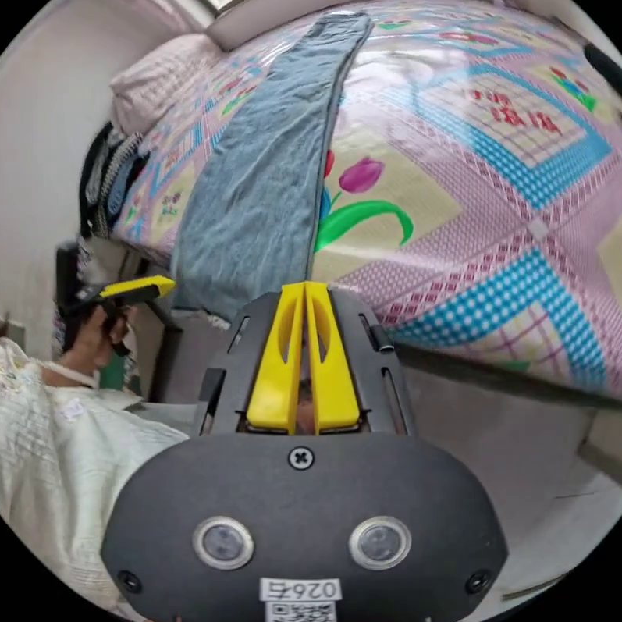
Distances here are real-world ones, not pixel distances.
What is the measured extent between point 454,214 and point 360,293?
0.342 feet

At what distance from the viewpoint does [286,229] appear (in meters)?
0.222

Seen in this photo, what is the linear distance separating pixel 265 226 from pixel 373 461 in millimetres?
239

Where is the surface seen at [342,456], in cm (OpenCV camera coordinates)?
(0.8, 3.8, 5.1)

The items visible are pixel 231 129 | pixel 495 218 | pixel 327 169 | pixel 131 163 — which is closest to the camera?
pixel 495 218

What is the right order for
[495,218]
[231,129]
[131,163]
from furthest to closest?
[131,163], [231,129], [495,218]

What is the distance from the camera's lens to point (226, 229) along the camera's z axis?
0.266 m

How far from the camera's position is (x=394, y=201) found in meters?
0.175

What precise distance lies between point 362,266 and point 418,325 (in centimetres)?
6.6

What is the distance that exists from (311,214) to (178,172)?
45.1 centimetres

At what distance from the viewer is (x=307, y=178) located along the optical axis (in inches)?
8.70

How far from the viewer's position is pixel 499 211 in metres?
0.131

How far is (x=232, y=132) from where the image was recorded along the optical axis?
0.307m

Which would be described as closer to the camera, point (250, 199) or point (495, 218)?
point (495, 218)

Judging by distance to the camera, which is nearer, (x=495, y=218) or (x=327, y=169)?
(x=495, y=218)

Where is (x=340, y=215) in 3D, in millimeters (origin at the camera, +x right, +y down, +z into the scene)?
(28, -90, 197)

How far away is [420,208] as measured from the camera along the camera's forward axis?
0.535ft

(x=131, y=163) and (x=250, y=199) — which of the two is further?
(x=131, y=163)

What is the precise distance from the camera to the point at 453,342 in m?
0.153

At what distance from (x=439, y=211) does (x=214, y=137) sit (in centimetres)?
49.0

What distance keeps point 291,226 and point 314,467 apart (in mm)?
213

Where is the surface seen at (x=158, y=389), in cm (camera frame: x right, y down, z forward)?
(-121.9, 65.4, 149.1)

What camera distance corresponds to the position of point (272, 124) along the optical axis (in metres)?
0.261
